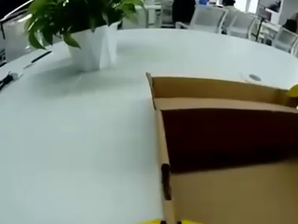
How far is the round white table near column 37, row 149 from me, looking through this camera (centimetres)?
The distance between the camera and the round white table near column 37, row 149 comes out to 24.7 centimeters.
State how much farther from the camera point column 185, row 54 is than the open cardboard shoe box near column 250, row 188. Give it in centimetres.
The distance from the camera to point column 185, row 54 exceeds that to the open cardboard shoe box near column 250, row 188 by 37.2 centimeters.
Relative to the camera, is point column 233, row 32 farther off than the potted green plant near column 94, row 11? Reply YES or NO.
YES
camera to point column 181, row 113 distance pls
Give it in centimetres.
Measured from the camera, point column 181, row 113 is 15.3 centimeters away.
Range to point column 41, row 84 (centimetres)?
Point column 41, row 84 sits 43.5 centimeters from the camera.
